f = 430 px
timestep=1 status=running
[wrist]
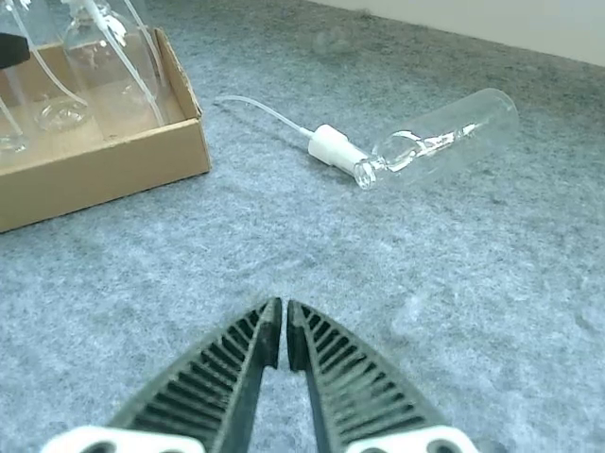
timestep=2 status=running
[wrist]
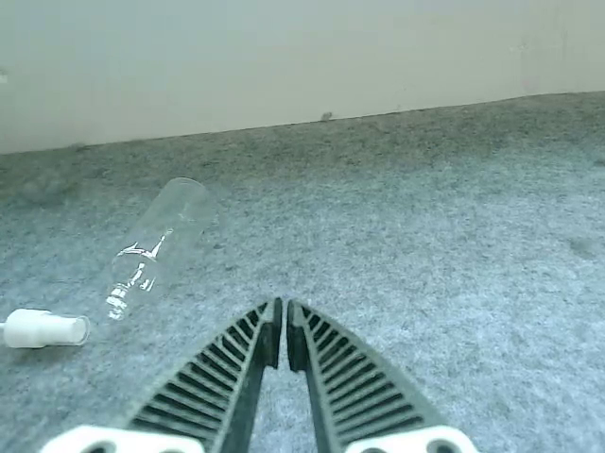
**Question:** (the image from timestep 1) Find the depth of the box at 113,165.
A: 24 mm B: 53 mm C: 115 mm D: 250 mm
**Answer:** D: 250 mm

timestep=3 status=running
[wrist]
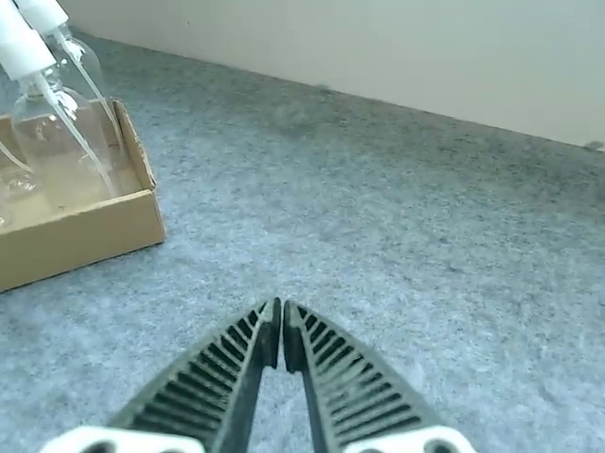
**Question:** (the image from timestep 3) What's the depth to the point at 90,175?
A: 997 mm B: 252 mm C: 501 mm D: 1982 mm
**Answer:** B: 252 mm

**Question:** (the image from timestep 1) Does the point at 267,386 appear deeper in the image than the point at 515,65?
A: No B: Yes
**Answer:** A: No

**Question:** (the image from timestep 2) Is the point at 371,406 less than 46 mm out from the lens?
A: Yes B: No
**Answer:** B: No

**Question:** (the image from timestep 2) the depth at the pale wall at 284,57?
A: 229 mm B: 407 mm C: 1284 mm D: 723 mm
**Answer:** B: 407 mm

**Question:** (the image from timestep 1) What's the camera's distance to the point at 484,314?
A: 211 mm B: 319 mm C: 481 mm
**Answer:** A: 211 mm

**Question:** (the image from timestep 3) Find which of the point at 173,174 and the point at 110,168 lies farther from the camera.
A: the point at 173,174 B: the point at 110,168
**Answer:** A: the point at 173,174

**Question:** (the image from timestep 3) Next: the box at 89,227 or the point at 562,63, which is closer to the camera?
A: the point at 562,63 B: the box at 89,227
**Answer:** B: the box at 89,227

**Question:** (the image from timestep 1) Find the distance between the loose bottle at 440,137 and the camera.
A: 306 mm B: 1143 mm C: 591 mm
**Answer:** A: 306 mm

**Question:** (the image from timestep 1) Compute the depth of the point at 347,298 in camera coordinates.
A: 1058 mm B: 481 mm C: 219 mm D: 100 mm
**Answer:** C: 219 mm

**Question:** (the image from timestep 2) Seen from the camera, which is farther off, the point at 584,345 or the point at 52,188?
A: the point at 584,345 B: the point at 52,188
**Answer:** B: the point at 52,188

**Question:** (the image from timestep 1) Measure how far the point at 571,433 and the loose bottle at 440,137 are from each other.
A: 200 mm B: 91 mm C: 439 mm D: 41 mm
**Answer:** A: 200 mm

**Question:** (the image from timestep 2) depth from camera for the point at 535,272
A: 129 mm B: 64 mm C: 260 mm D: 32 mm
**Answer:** C: 260 mm

